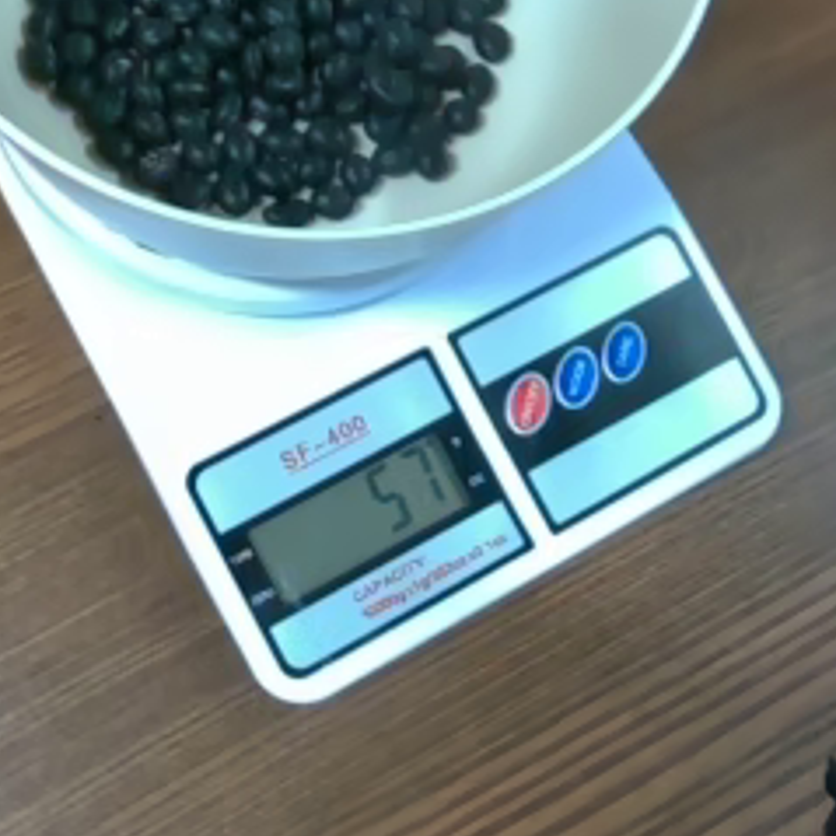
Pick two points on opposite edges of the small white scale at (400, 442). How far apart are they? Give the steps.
True size ≈ 14.8 cm
Edges: (128, 426), (637, 155)
Apparent size = √((637 − 128)² + (426 − 155)²) = 577 px
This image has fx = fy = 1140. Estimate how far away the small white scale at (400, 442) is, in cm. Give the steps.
Distance from the camera = focal length × true size ÷ apparent size = 1140 × 14.8 ÷ 577 = 29.2 cm
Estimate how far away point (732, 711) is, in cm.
28.8
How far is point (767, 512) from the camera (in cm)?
30.2
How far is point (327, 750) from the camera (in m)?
0.276
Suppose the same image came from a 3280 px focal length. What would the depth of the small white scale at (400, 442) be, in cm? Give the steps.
Distance from the camera = focal length × true size ÷ apparent size = 3280 × 14.8 ÷ 577 = 84.1 cm
